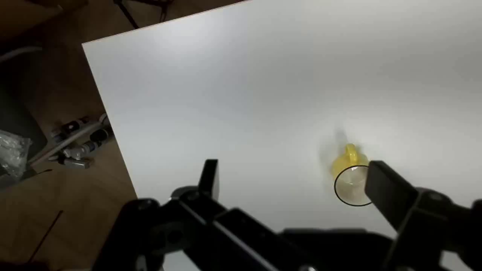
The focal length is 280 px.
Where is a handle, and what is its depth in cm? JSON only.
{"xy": [352, 153], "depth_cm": 56.4}
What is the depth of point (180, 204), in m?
0.112
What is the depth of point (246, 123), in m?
0.646
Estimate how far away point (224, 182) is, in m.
0.714
